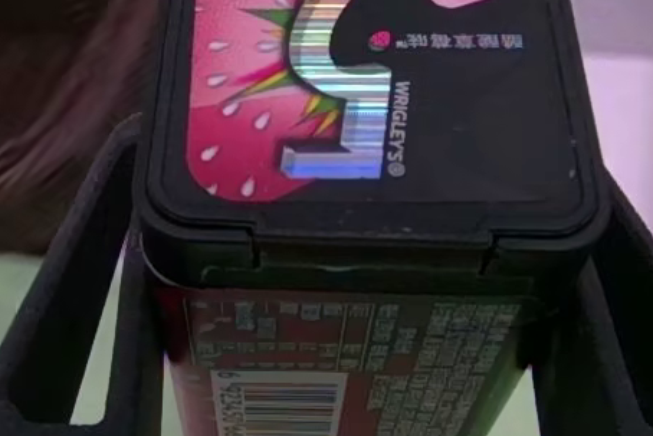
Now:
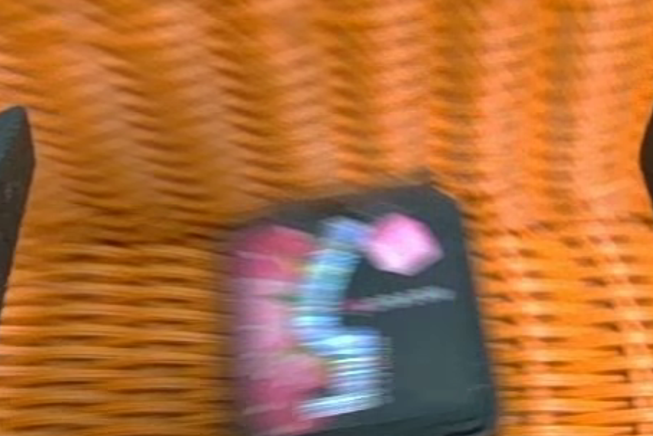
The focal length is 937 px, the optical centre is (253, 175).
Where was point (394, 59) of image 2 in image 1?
out of view
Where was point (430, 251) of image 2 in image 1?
moved
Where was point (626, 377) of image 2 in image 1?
out of view
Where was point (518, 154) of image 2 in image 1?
out of view
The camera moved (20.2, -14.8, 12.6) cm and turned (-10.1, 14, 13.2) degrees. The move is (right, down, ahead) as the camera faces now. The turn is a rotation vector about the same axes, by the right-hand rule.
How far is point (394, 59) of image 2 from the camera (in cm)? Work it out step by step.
Match in image 1: out of view, so can't triangulate
Depth by eye ≈ 21.0 cm
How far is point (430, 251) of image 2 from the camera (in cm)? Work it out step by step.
Match in image 1: it moved, so can't triangulate
Depth by eye ≈ 14.7 cm
